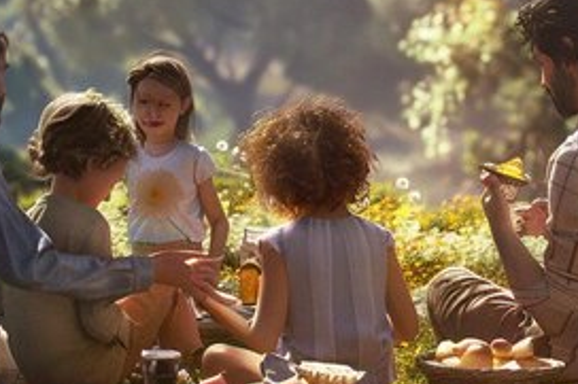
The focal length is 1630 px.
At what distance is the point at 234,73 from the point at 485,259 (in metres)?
50.1

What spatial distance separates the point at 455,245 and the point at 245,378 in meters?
7.05

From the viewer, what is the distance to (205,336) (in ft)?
31.2

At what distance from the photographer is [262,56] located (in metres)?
59.8

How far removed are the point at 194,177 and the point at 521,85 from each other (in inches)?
607

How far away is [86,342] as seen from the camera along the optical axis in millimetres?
7277

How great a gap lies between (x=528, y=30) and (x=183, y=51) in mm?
53337

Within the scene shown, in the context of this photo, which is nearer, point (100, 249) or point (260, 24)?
point (100, 249)

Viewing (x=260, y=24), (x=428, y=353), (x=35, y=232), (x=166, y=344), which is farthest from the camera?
(x=260, y=24)

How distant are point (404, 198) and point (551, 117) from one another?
8.84 m

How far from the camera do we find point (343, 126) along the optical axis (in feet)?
23.7

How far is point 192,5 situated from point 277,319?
50271 millimetres

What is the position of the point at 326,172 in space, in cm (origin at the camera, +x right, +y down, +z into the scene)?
(16, -8, 716)

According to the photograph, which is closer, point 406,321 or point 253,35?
point 406,321

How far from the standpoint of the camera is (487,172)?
7531 mm

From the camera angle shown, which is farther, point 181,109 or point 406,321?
point 181,109

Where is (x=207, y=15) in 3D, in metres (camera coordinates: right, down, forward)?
(-3.05, -6.58, 60.85)

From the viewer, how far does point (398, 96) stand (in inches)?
2201

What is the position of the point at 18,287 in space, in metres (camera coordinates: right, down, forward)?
(-1.16, 0.41, 7.00)

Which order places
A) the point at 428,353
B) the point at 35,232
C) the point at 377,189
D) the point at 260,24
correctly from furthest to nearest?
1. the point at 260,24
2. the point at 377,189
3. the point at 428,353
4. the point at 35,232

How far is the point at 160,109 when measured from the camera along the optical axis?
9806 millimetres

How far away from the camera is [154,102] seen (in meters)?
9.77

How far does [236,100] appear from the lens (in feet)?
201
